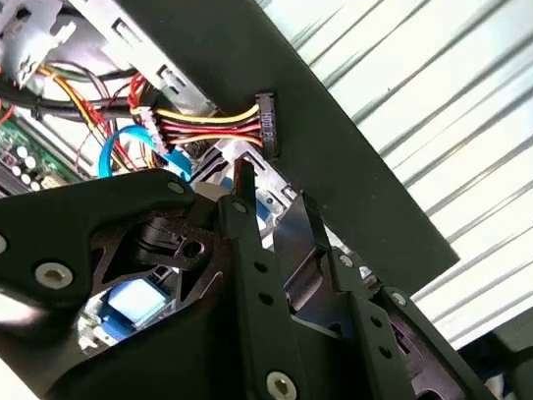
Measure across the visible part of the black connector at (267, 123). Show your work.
Actual size ≈ 2.3 cm
Endpoints: (264, 94), (271, 159)
Size in pixels = √((271 − 264)² + (159 − 94)²) = 65 px
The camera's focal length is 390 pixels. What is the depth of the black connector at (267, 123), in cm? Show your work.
Distance from the camera = focal length × actual size / size in pixels = 390 × 2.3 / 65 = 13.8 cm
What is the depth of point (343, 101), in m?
0.322
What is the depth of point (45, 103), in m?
0.264
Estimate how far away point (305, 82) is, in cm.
14.6
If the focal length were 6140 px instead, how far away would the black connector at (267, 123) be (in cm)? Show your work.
Distance from the camera = focal length × actual size / size in pixels = 6140 × 2.3 / 65 = 217.3 cm
